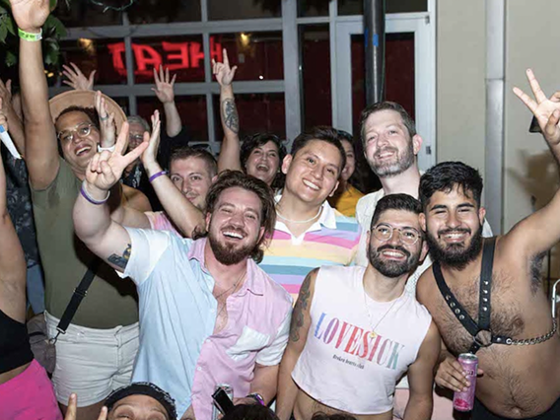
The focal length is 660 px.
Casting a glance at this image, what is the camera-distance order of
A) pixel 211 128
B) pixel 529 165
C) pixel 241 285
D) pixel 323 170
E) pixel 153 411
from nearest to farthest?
pixel 153 411 < pixel 241 285 < pixel 323 170 < pixel 529 165 < pixel 211 128

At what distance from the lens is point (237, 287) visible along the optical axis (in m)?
3.12

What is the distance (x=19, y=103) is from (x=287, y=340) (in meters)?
3.05

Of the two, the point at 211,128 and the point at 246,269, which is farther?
the point at 211,128

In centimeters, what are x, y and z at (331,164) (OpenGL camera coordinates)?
(29, 26, -376)

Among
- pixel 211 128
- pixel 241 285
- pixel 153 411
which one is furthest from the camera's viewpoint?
pixel 211 128

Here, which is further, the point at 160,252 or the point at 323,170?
the point at 323,170

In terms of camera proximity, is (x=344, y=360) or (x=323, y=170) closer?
(x=344, y=360)

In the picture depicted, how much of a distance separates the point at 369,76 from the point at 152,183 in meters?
2.26

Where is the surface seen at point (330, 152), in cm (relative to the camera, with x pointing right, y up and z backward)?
(29, 33, -378)

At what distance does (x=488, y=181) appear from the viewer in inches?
286

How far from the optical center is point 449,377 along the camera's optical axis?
328 cm

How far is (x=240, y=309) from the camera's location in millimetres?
3050

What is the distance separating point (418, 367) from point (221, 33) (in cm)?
593

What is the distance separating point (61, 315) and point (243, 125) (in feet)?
17.0

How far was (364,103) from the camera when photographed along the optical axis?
7.96 m

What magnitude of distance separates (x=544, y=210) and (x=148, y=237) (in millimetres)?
1856

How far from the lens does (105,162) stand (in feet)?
8.74

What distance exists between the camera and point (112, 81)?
8.59 m

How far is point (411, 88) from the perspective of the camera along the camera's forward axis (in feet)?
25.6

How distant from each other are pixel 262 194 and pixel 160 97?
273 centimetres

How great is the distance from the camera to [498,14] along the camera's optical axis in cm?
701

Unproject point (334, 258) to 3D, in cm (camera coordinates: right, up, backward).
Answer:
(30, -26, -359)
